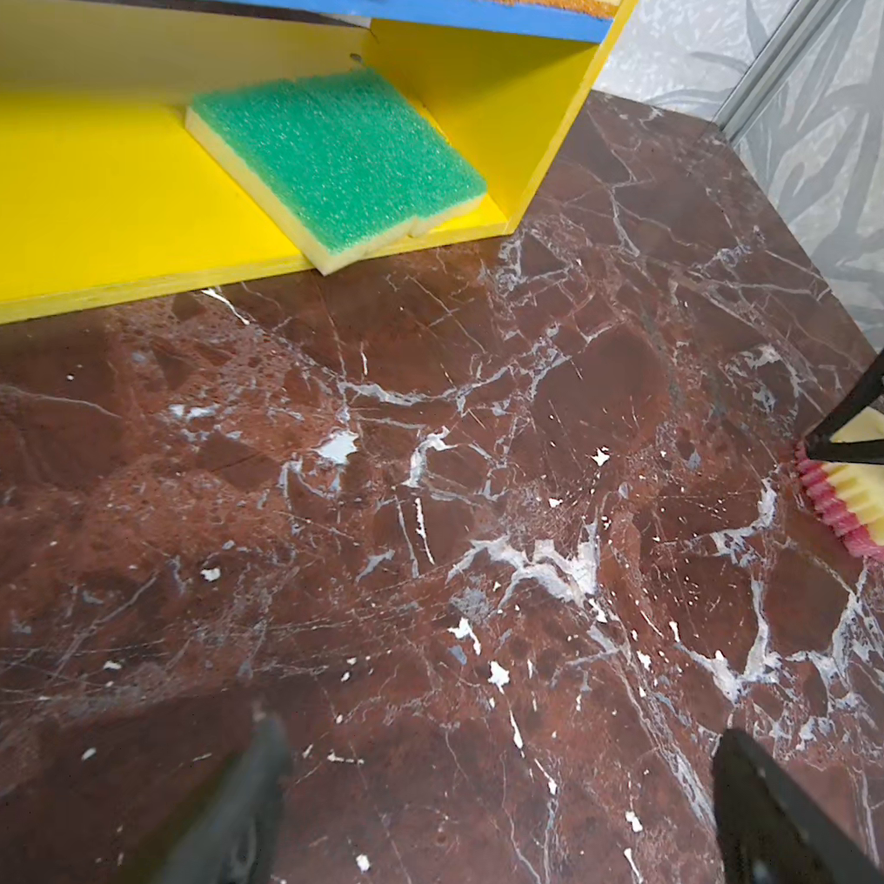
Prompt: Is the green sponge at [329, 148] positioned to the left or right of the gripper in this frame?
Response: Left.

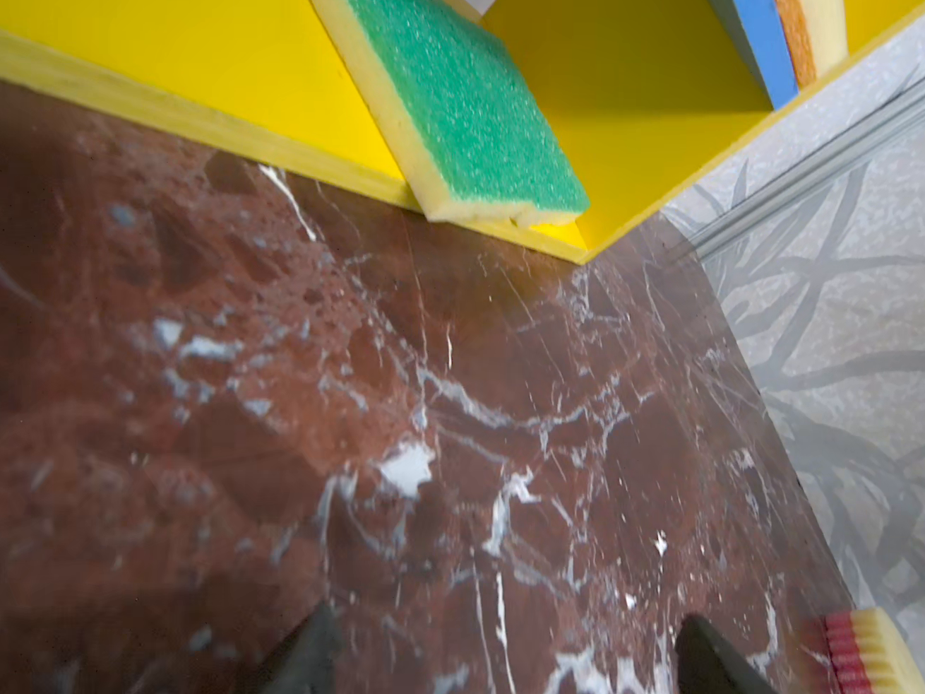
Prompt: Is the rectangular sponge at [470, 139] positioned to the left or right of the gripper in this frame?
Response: Left.

